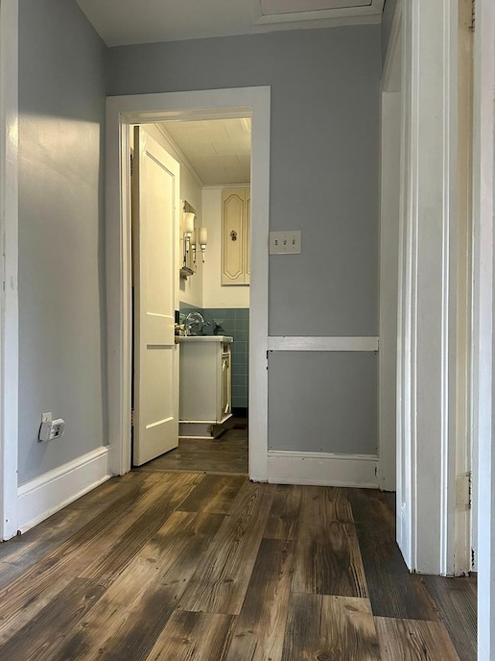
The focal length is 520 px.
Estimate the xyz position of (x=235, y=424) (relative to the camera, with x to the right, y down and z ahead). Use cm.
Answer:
(-12, 91, 504)

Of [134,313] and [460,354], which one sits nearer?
[460,354]

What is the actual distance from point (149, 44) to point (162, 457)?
2.42 m

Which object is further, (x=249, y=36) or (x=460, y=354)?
(x=249, y=36)

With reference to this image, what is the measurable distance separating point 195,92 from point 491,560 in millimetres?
2696

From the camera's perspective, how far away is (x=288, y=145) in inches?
111

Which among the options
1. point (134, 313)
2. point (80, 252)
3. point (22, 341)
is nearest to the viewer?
point (22, 341)

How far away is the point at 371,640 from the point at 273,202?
214cm

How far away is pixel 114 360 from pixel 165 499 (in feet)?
2.75

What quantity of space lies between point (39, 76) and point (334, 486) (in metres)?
2.33

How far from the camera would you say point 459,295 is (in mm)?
1685

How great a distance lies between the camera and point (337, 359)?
2.76 m

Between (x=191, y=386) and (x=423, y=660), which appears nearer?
(x=423, y=660)

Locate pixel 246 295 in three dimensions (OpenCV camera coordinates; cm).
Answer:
(-2, -38, 582)

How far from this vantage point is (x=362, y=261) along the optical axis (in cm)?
277

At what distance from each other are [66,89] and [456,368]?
6.84ft

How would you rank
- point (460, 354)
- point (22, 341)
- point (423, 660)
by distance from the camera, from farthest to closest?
point (22, 341)
point (460, 354)
point (423, 660)

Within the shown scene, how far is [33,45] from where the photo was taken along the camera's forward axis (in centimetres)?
215

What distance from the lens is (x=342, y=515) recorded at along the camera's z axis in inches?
87.3

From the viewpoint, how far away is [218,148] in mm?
4794

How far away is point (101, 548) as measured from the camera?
1.78 metres

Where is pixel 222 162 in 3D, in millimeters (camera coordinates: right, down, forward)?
(-251, -1626, 5189)

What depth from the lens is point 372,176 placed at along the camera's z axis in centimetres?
277
